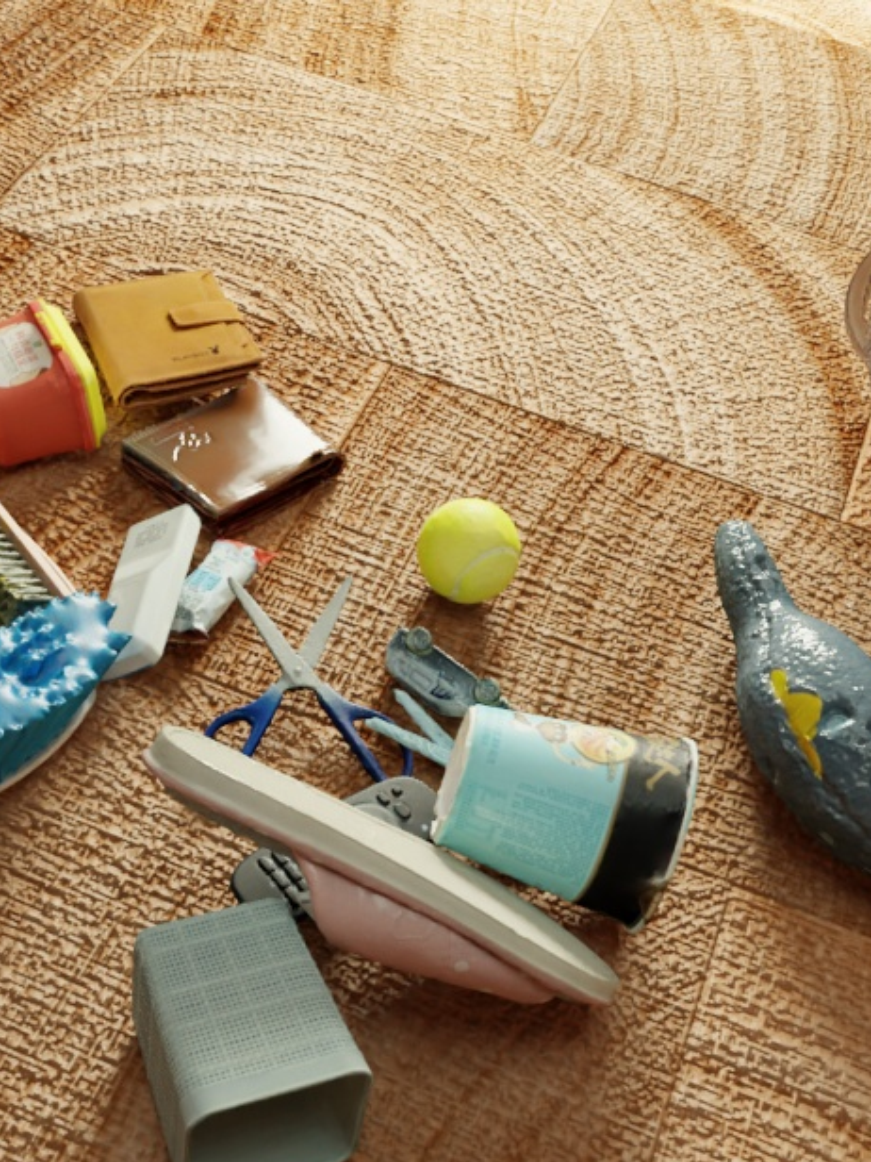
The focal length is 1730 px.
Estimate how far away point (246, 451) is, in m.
1.127
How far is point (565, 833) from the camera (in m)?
0.870
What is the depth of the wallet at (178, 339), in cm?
119.8
